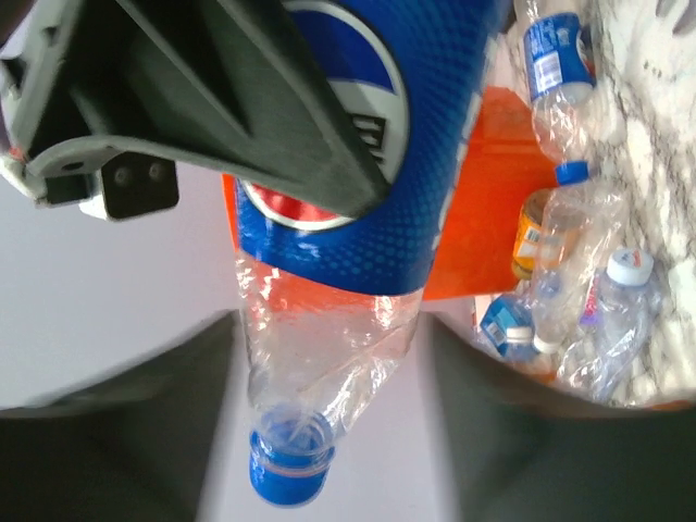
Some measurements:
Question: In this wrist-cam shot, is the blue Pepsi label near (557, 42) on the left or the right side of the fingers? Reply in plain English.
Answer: In this image, the blue Pepsi label near (557, 42) sits on the gripper's right.

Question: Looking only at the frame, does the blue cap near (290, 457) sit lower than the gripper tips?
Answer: Yes.

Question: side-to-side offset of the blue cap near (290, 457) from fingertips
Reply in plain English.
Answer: The side offset from the fingertips to the blue cap near (290, 457) works out to 1.4 cm to the left.

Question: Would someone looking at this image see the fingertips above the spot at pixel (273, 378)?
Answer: Yes.

